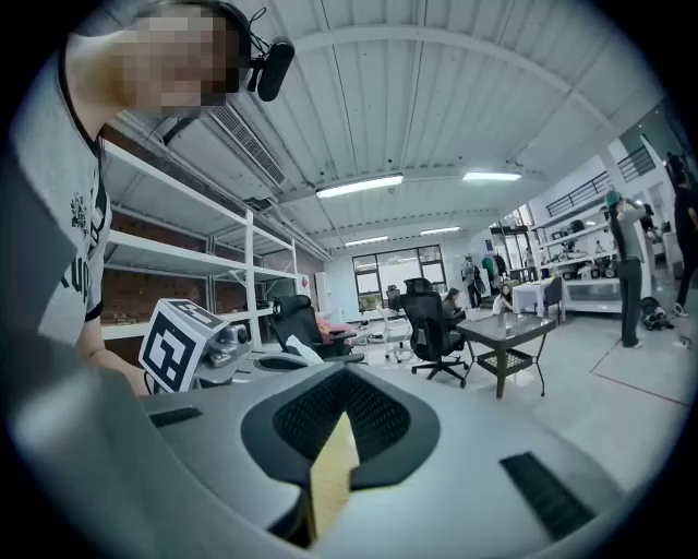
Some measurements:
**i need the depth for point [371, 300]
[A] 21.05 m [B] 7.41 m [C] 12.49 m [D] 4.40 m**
D

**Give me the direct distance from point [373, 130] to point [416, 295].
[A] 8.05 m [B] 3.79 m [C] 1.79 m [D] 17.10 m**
C

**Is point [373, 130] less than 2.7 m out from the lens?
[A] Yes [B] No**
A

